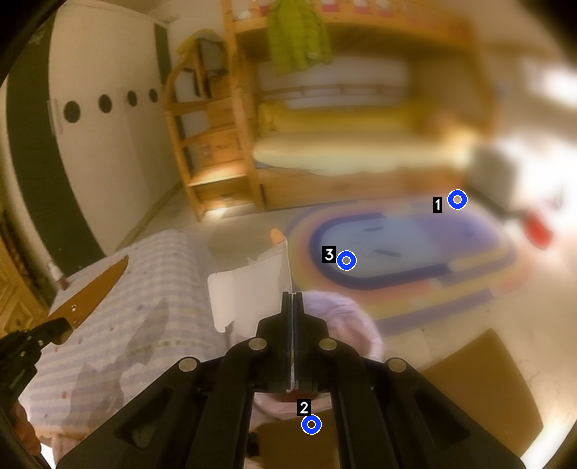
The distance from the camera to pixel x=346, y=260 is 3 ft.
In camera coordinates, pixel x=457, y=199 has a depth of 4 ft.
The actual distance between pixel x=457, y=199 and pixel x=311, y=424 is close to 5 ft.
